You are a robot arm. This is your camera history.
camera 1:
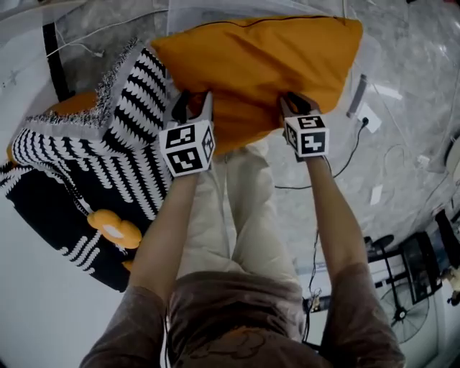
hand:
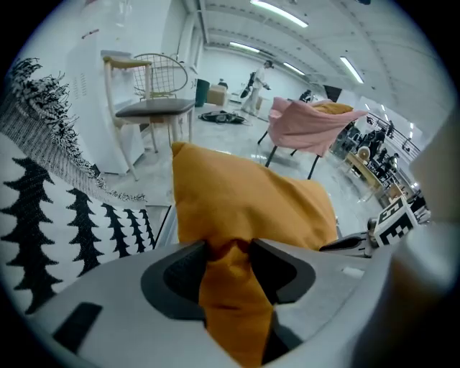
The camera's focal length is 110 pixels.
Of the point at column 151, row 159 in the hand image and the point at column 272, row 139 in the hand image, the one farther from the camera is the point at column 272, row 139 in the hand image.
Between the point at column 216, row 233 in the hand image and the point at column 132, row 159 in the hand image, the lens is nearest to the point at column 216, row 233 in the hand image.
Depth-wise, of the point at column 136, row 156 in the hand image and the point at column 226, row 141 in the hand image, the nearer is the point at column 136, row 156 in the hand image.
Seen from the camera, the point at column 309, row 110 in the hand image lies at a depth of 54.3 centimetres.
